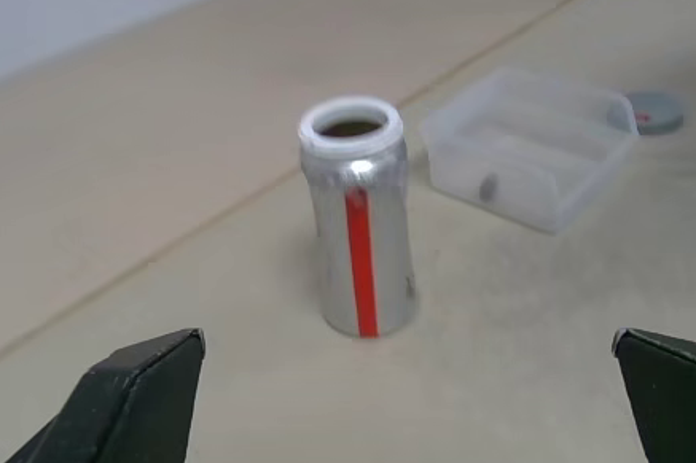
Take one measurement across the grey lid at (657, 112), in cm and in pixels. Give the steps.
Real size ~ 3.2 cm
Edges: (634, 116), (681, 108)
Size in the image = sqrt((681 - 634)**2 + (116 - 108)**2) = 48 px
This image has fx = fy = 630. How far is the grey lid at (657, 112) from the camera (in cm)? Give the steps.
Depth = focal length * real size / size in the image = 630 * 3.2 / 48 = 42.0 cm
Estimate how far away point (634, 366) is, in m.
0.099
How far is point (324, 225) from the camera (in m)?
0.274
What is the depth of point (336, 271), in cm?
28.6
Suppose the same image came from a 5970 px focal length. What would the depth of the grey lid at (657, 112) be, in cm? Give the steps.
Depth = focal length * real size / size in the image = 5970 * 3.2 / 48 = 398.0 cm
